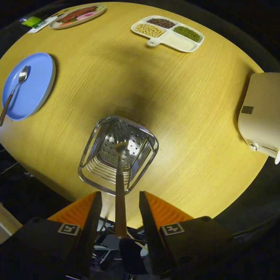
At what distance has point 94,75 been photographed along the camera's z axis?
0.686 ft

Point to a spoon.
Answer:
(12, 93)

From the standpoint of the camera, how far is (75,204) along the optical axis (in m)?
0.094

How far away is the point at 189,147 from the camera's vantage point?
0.786 ft

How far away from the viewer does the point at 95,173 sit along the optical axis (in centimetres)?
24.1

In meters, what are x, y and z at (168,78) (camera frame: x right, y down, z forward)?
(0.058, -0.135, 0.214)

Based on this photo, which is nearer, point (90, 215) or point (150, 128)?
point (90, 215)

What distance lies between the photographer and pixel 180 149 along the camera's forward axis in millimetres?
240

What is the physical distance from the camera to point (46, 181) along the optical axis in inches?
10.08

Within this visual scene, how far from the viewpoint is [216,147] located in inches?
9.50

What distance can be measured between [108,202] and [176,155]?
19.9 centimetres

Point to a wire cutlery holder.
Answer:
[104, 171]

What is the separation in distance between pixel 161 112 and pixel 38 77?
0.302 meters

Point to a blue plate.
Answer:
(34, 87)

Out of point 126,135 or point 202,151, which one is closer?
point 126,135

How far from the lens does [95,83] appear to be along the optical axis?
21.3cm

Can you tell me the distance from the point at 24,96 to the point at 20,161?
0.216 metres

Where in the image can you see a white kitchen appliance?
(267,112)

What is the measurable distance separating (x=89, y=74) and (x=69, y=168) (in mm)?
236

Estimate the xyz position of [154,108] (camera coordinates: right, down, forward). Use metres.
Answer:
(0.027, -0.065, 0.225)
